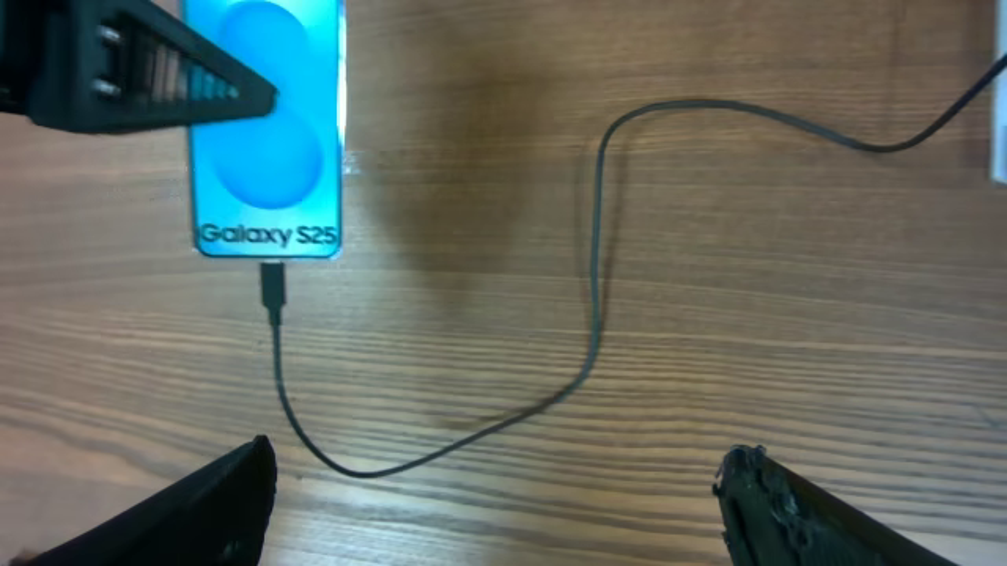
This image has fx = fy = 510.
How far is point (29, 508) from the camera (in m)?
0.471
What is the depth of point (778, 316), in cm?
31.2
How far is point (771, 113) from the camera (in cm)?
31.4
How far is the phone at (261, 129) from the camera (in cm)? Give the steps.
Real size ~ 7.0 cm
Opposite edges: (191, 129), (343, 129)
Size in pixels = 343 - 191 = 152 px
Depth = focal length * real size / size in pixels = 510 * 7.0 / 152 = 23.5 cm
